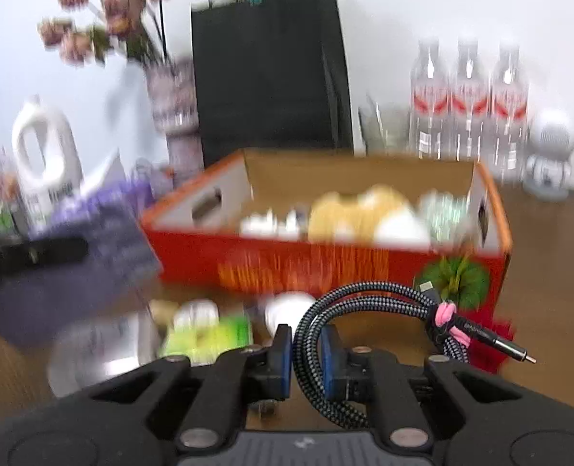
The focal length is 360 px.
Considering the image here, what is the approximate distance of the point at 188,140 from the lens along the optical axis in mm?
673

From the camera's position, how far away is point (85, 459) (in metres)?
0.04

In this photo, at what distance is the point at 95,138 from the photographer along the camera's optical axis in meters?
0.97

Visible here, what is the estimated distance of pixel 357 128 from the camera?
61.1 centimetres

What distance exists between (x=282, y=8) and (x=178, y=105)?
0.27 meters

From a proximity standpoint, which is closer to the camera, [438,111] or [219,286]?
[219,286]

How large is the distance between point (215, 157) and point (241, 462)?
2.031 ft

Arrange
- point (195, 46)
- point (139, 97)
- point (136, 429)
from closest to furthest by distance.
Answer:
point (136, 429)
point (195, 46)
point (139, 97)

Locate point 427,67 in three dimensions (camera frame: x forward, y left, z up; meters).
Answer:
(0.476, -0.211, 0.256)

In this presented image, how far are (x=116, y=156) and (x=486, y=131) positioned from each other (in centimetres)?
54.3

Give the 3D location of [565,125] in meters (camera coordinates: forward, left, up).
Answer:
(0.383, -0.397, 0.162)

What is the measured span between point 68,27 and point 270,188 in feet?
1.95

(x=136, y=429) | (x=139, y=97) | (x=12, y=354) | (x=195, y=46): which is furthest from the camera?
(x=139, y=97)

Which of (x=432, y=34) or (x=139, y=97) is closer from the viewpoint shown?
(x=432, y=34)

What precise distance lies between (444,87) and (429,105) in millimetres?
38

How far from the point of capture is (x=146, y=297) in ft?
1.12

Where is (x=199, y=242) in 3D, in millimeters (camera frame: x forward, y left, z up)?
(305, 76, -8)

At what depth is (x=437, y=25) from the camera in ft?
1.52

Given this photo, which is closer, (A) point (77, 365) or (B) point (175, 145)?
(A) point (77, 365)

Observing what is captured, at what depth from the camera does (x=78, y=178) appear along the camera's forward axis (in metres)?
0.55

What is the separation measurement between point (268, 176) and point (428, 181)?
0.22 m

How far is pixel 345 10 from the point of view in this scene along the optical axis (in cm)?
51.7

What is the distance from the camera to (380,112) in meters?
0.57
